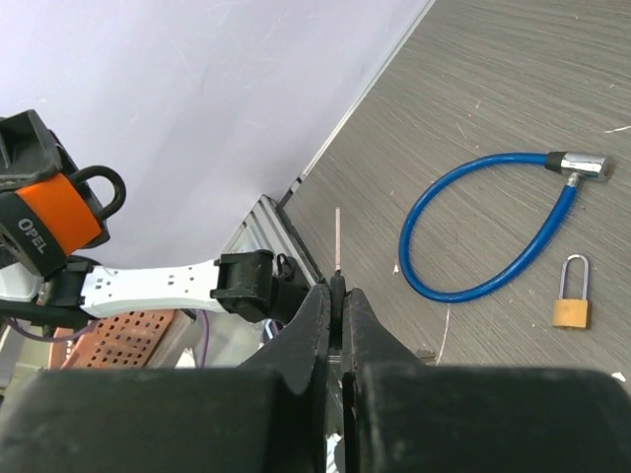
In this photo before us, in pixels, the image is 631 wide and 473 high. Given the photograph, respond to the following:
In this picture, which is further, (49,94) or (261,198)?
(261,198)

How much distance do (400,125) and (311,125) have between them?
0.833 feet

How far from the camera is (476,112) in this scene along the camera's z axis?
55.4 cm

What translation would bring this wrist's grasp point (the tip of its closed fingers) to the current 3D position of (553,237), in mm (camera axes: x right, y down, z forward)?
(235, -18, 268)

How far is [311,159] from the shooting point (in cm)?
89.6

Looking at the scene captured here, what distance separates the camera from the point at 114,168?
776mm

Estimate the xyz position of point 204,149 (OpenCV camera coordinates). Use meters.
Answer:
(-0.205, -0.163, 0.816)

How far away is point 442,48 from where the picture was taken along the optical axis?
65.2 centimetres

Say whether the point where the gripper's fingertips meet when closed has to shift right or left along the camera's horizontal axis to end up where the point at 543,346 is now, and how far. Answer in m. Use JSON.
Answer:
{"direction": "right", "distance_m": 0.210}

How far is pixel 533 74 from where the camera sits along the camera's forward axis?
0.51 metres

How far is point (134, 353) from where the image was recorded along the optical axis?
100.1 cm

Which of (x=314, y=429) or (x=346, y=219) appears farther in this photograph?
(x=346, y=219)

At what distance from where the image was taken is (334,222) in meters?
0.70

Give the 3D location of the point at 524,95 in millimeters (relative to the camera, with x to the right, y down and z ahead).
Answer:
(256, -174, 506)

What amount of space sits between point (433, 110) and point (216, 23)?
0.38 metres

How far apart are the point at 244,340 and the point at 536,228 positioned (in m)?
0.53

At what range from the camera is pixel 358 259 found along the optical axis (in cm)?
62.5

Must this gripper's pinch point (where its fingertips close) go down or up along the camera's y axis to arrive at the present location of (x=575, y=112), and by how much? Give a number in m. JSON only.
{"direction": "up", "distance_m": 0.156}

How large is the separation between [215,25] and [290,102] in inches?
7.36

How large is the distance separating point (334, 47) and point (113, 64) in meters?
0.38

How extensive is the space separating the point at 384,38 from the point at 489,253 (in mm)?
541

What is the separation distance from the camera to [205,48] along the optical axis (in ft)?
2.38

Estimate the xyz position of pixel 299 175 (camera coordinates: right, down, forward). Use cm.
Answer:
(-3.1, -12.2, 86.9)

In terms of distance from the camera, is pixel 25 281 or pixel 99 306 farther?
pixel 99 306

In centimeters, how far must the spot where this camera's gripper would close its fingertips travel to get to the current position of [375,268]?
45.1

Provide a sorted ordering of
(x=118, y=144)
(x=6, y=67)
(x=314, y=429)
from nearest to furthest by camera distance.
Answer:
(x=314, y=429)
(x=6, y=67)
(x=118, y=144)

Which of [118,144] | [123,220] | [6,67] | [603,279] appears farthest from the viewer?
[123,220]
